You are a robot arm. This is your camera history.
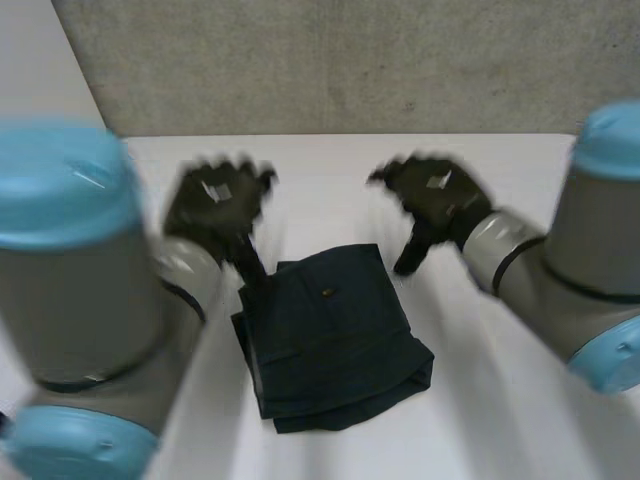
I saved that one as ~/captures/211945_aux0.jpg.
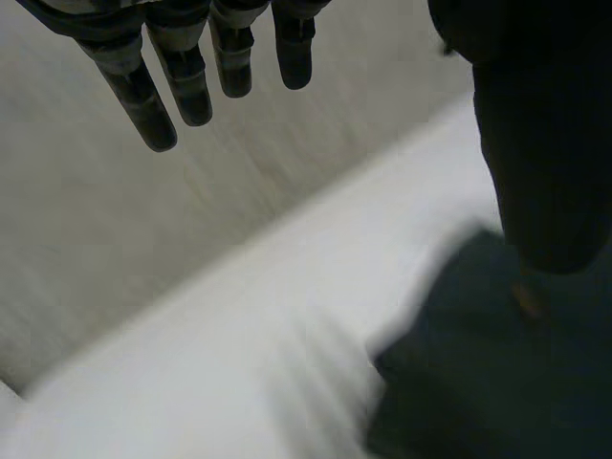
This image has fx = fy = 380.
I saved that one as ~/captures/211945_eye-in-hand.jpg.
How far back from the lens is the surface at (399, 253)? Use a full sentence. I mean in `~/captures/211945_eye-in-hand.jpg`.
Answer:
The camera's distance to the surface at (399, 253) comes out to 47.5 cm.
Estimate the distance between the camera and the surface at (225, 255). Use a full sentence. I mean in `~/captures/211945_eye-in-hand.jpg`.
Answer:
The distance between the lens and the surface at (225, 255) is 75.3 cm.
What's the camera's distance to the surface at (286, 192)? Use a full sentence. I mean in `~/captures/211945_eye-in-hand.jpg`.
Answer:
The surface at (286, 192) lies at roughly 76.9 cm from the camera.
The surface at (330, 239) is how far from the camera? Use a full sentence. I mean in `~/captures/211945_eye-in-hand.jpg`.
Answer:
The camera sees the surface at (330, 239) at a depth of 60.6 cm.
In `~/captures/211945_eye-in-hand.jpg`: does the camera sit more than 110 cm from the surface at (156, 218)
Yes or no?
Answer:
No
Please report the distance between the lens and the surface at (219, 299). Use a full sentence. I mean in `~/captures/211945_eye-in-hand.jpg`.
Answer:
The surface at (219, 299) has a depth from the camera of 62.0 cm.
